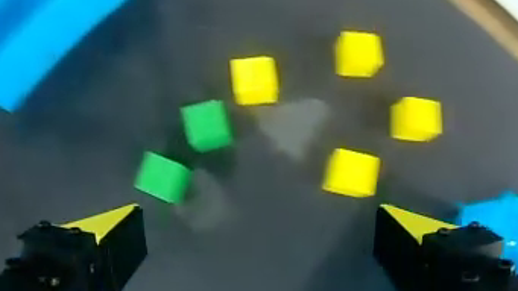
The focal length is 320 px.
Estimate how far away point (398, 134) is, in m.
0.267
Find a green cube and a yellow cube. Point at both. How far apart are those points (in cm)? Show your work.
Green cube: pixel (205, 120), depth ~ 23.9 cm
Yellow cube: pixel (350, 173), depth ~ 22.8 cm
Gap across the image ~ 11.4 cm
Depth gap = 23.9 - 22.8 = 1.1 cm
Distance = sqrt(gap across the image**2 + depth gap**2) = sqrt(11.4**2 + 1.1**2) = 11.5 cm
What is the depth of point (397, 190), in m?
0.253
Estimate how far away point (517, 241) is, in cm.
22.2
